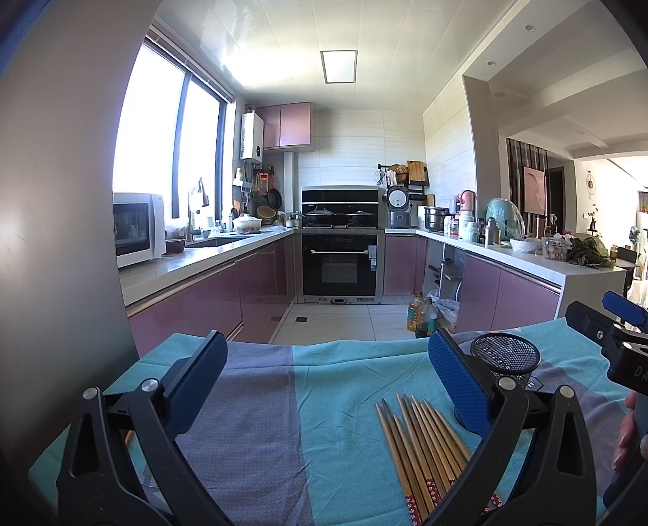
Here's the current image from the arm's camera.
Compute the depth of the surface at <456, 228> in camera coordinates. 173.2 cm
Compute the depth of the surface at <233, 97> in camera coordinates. 193.5 cm
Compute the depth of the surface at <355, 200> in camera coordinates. 262.8 cm
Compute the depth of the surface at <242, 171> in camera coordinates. 221.2 cm
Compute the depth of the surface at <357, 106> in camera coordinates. 246.4 cm
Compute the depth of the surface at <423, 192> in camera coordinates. 266.2 cm
